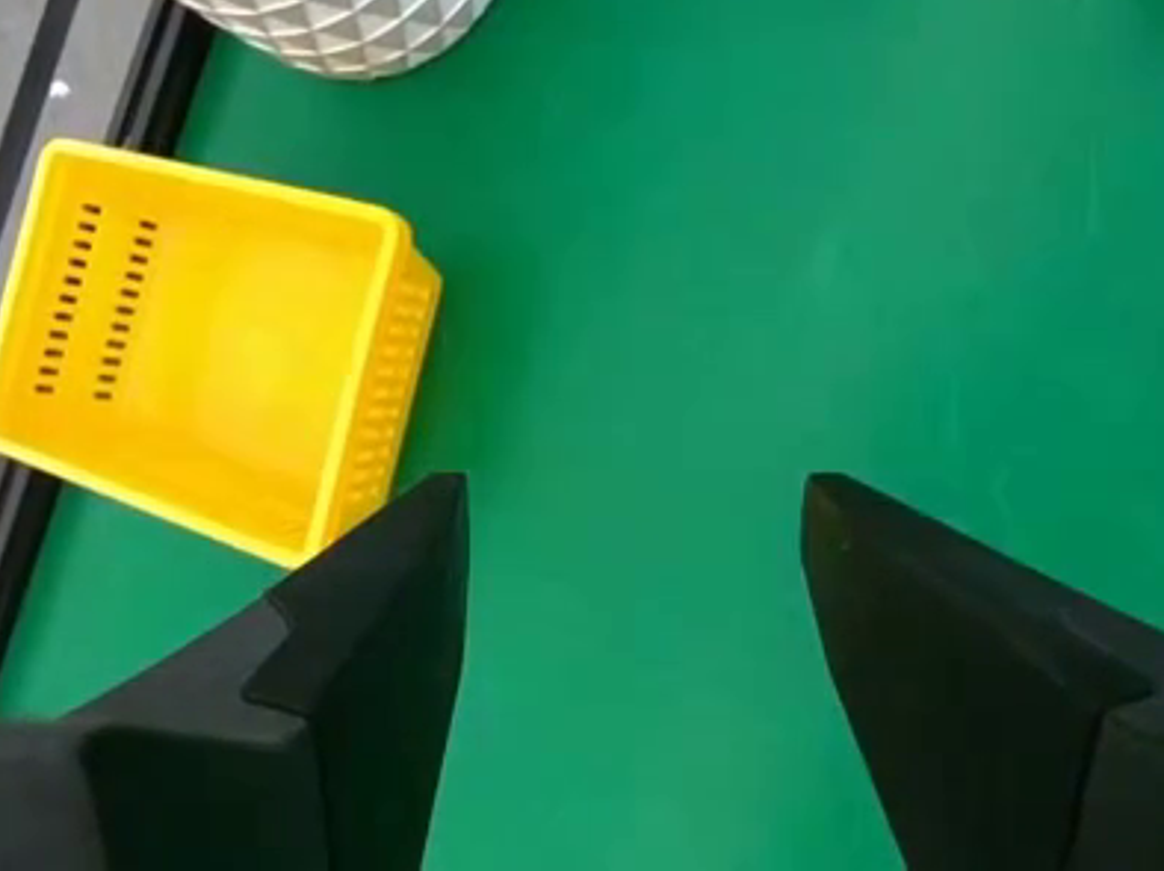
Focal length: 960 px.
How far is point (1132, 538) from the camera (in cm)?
27.0
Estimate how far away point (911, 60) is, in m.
0.303
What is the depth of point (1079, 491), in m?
0.276
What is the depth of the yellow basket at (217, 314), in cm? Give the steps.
True span ≈ 15.2 cm
Edge pixels: (5, 300), (408, 407)
Apparent span = √((408 - 5)² + (407 - 300)²) = 417 px
Distance = focal length · true span / apparent span = 960 · 15.2 / 417 = 35.0 cm
